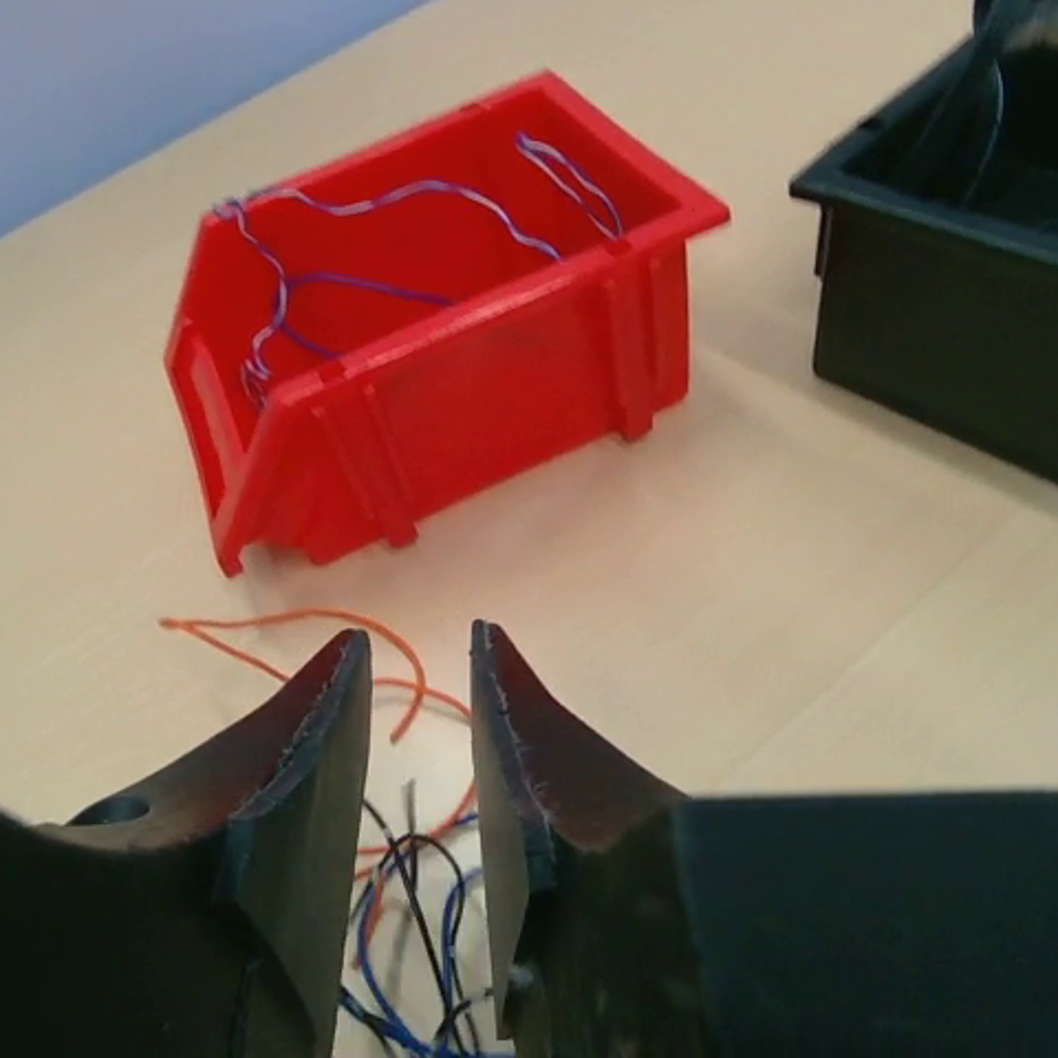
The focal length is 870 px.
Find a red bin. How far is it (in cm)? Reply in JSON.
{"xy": [433, 402], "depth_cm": 25.9}
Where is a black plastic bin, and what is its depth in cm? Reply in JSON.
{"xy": [981, 265], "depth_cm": 22.5}
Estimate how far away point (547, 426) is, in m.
0.288
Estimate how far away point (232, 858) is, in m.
0.063
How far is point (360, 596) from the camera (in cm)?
28.9
